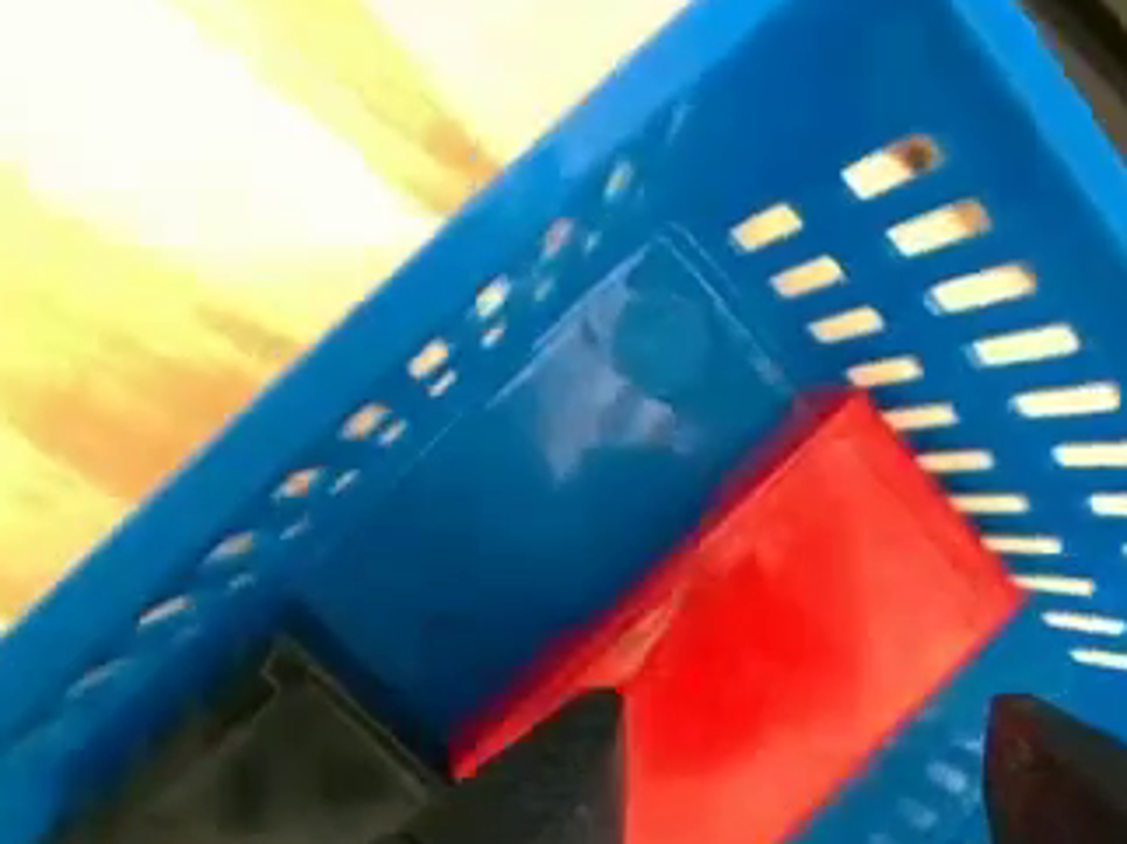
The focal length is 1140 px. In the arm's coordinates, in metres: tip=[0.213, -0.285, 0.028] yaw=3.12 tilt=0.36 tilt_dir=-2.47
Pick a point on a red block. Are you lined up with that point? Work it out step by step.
Red block: at (754, 642)
Where the gripper would land: (718, 667)
Gap right in the picture ≈ 0.004 m
Gap up in the picture ≈ 0.002 m
Picture right, in the arm's axes = (cos(yaw), sin(yaw)) = (cos(3.12), sin(3.12)) = (-1.000, 0.022)
Picture up, in the arm's axes = (-sin(yaw), cos(yaw)) = (-0.022, -1.000)
Move = gap right · picture right + gap up · picture up = 0.004 · (-1.000, 0.022) + 0.002 · (-0.022, -1.000) = (-0.004, -0.002) m
New position = tip + move = (0.213, -0.285) + (-0.004, -0.002) = (0.209, -0.287) m
Length of the move = √((-0.004)² + (-0.002)²) = 0.004 m
Lined up (within 0.02 m)? 0.004 < 0.02, so yes
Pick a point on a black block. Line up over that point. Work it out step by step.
Black block: at (246, 782)
Where the gripper would land: (718, 667)
Gap right in the picture ≈ -0.054 m
Gap up in the picture ≈ -0.009 m
Picture right, in the arm's axes = (cos(yaw), sin(yaw)) = (cos(3.12), sin(3.12)) = (-1.000, 0.022)
Picture up, in the arm's axes = (-sin(yaw), cos(yaw)) = (-0.022, -1.000)
Move = gap right · picture right + gap up · picture up = -0.054 · (-1.000, 0.022) + (-0.009) · (-0.022, -1.000) = (0.054, 0.008) m
New position = tip + move = (0.213, -0.285) + (0.054, 0.008) = (0.267, -0.277) m
Length of the move = √(0.054² + 0.008²) = 0.055 m
Lined up before moving (within 0.02 m)? 0.055 ≥ 0.02, so no
